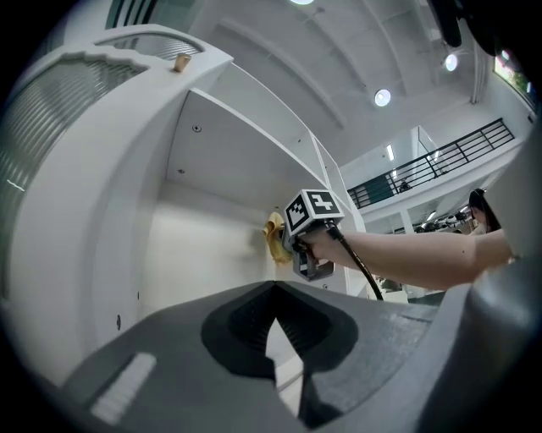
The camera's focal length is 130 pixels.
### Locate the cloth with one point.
[273, 237]

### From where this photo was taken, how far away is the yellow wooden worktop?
Not in the image.

